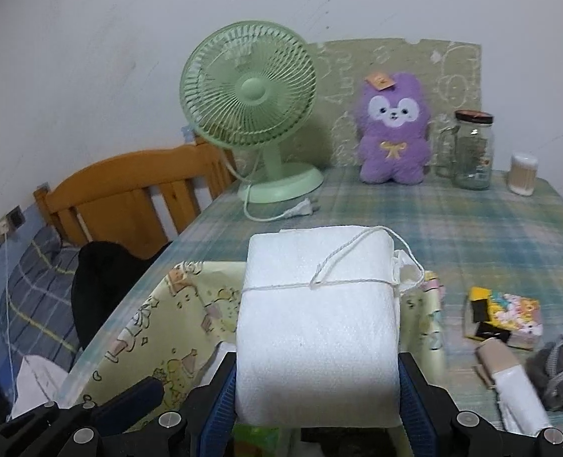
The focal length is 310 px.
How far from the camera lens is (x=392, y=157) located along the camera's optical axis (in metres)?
0.527

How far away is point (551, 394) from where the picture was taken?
5.42 inches

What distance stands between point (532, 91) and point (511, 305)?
538mm

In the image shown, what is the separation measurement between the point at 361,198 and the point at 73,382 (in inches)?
20.40

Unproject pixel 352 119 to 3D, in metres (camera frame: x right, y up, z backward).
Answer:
(0.146, 0.240, -0.625)

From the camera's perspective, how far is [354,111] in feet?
2.006

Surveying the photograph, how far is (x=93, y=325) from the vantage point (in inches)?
26.67

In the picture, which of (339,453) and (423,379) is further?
(339,453)

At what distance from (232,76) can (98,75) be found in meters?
0.597

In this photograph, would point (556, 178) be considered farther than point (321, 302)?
Yes

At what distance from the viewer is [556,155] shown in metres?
0.479

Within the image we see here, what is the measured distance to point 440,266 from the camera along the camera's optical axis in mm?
329

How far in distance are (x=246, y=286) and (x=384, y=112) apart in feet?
1.646

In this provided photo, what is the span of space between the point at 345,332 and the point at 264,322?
0.032 meters

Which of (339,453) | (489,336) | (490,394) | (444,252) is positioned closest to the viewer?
(339,453)

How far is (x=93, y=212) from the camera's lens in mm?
971

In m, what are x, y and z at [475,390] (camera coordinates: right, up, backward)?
(0.155, -0.126, -0.185)

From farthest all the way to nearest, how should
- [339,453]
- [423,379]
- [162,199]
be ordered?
[162,199], [339,453], [423,379]

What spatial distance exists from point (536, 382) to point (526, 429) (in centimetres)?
4.9

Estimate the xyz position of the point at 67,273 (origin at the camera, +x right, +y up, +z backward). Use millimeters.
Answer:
(-743, -113, -864)

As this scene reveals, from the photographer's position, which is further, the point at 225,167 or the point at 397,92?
the point at 225,167

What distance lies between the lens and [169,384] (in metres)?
0.207

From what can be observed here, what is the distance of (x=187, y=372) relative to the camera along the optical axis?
0.756ft
